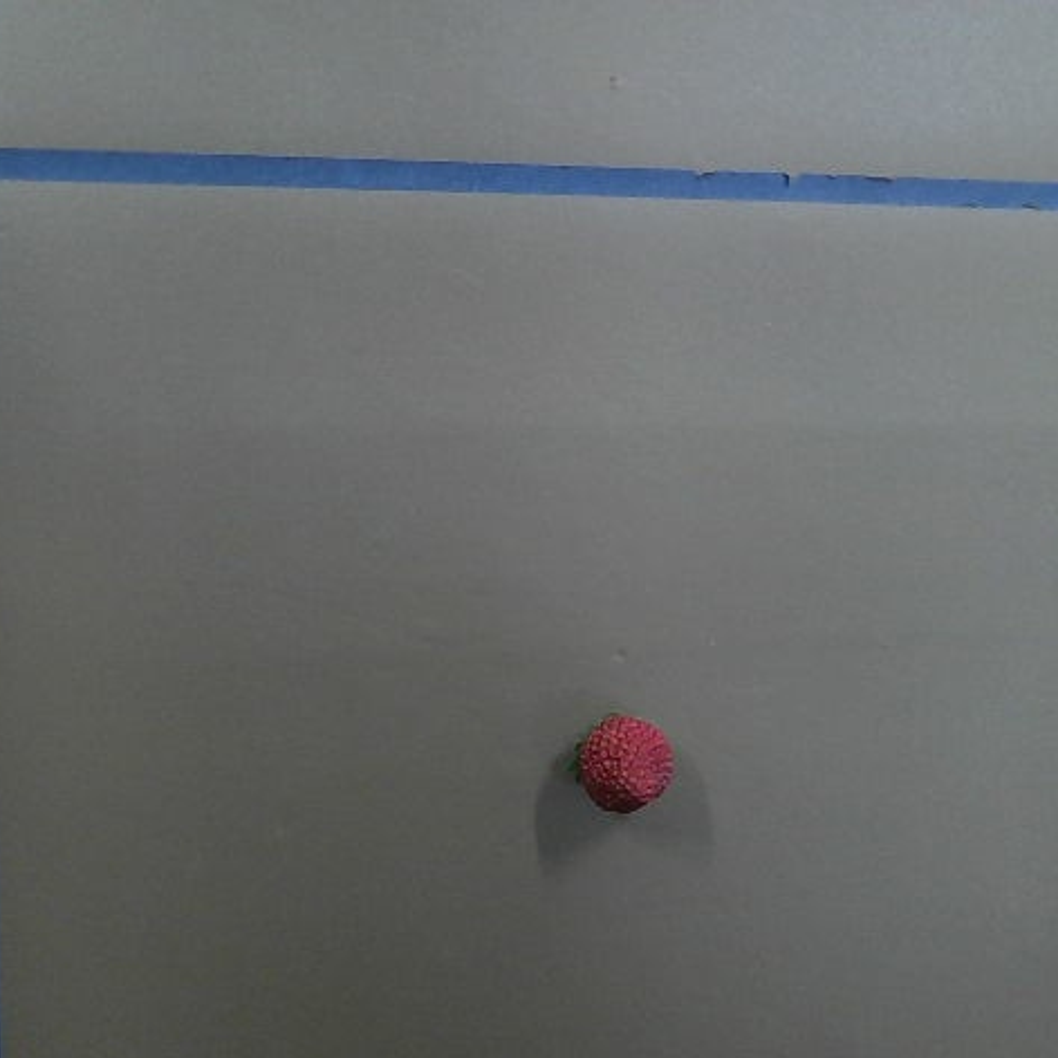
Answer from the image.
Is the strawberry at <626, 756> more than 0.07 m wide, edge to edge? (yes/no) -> No.
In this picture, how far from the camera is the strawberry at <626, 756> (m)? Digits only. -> 0.323
